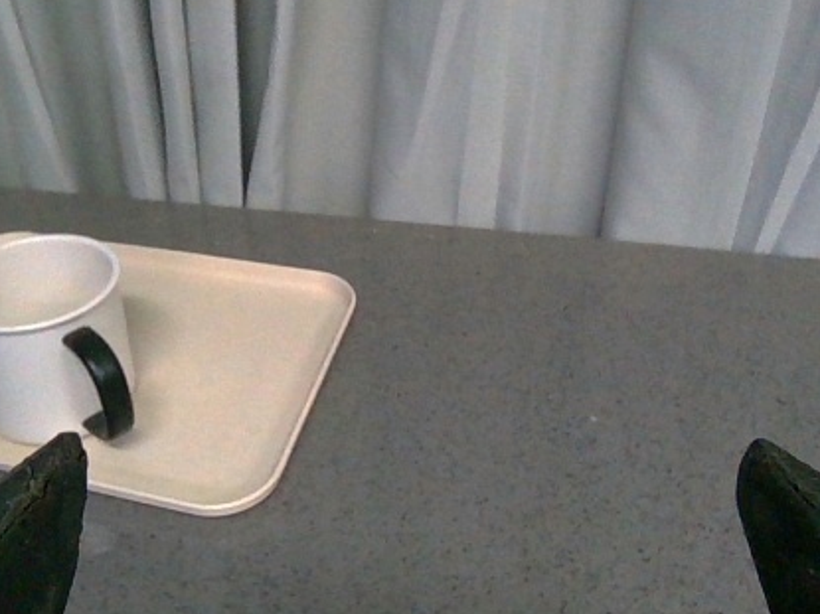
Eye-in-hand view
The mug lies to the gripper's left.
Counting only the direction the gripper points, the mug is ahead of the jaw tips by 32.1 cm.
